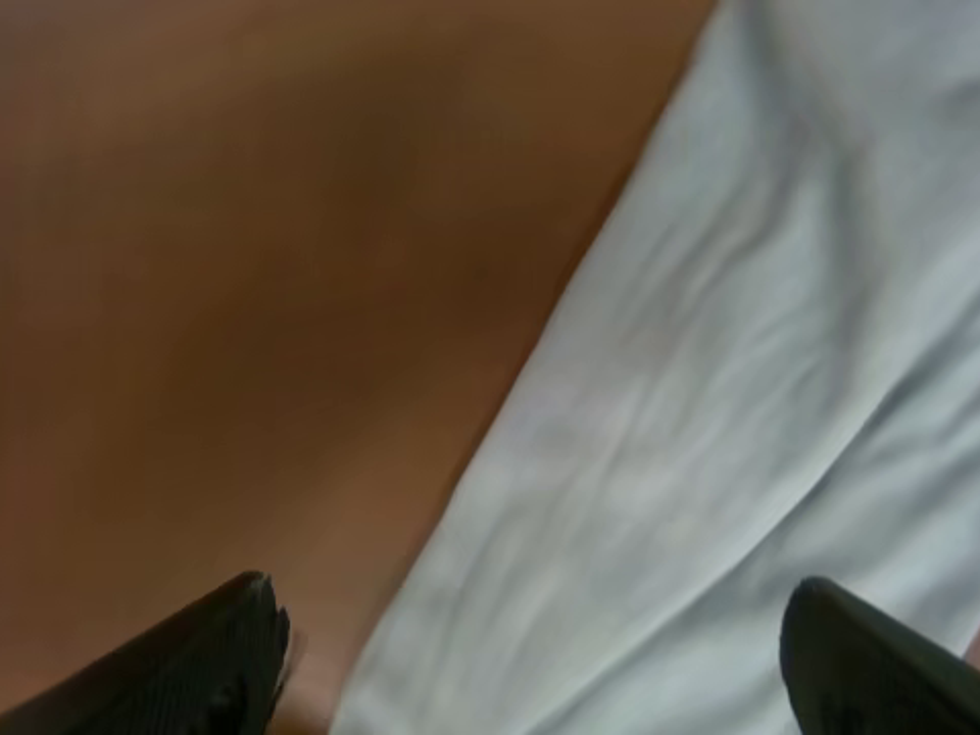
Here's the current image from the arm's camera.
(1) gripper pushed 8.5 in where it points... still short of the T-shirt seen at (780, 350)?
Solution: No
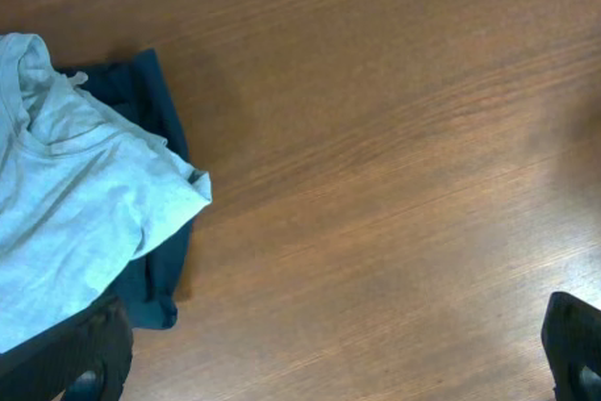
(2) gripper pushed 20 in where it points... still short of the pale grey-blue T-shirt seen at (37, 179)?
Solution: No
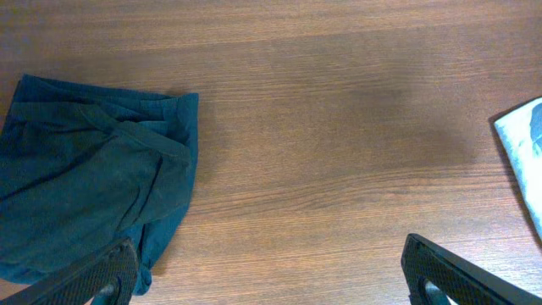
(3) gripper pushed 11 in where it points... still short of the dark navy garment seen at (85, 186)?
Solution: No
